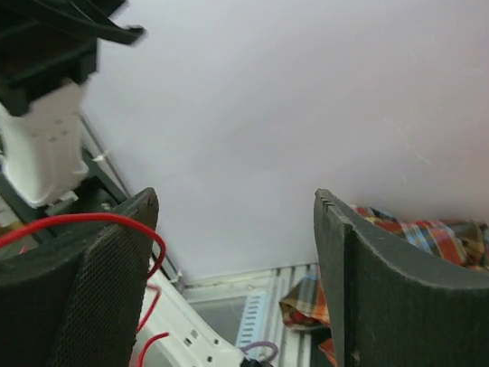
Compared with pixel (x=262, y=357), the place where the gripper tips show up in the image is higher.
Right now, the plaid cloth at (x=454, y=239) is 43.9 centimetres from the gripper tips.
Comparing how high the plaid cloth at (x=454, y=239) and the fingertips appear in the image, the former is lower.
